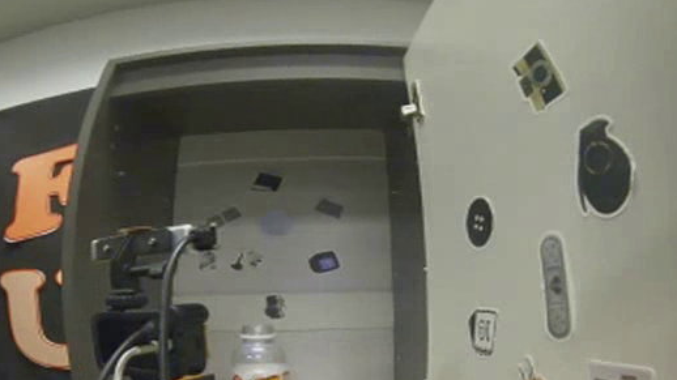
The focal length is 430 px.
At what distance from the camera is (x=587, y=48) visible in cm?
16.7

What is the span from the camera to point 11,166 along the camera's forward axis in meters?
0.952

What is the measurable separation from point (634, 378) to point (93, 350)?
0.498 metres

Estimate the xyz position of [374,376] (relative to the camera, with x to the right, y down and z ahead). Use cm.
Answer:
(6.9, 38.7, 68.9)

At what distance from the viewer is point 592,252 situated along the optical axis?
0.541 feet

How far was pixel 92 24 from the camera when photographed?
1.346 meters

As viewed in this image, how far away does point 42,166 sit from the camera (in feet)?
3.152

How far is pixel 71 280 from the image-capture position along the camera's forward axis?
37.5 cm

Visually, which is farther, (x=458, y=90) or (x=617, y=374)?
(x=458, y=90)

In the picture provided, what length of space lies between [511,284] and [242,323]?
0.590m

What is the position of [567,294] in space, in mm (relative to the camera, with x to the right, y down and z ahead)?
(116, 52, 180)

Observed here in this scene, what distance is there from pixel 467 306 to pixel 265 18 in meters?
1.489

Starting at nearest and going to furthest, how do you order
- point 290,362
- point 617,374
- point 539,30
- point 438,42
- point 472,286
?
1. point 617,374
2. point 539,30
3. point 472,286
4. point 438,42
5. point 290,362

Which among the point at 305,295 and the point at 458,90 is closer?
the point at 458,90

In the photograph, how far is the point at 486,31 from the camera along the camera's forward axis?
0.921 feet

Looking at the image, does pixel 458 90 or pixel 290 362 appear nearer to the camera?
pixel 458 90

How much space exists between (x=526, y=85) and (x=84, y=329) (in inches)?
19.36

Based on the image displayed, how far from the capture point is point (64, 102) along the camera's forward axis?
105.2cm

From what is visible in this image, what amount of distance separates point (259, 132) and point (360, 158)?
206 millimetres

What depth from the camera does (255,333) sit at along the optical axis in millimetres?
491

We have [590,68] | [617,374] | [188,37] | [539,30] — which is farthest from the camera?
[188,37]

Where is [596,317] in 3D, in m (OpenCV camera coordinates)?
(0.119, 0.057, 0.154)

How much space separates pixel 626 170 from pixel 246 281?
69.1 centimetres
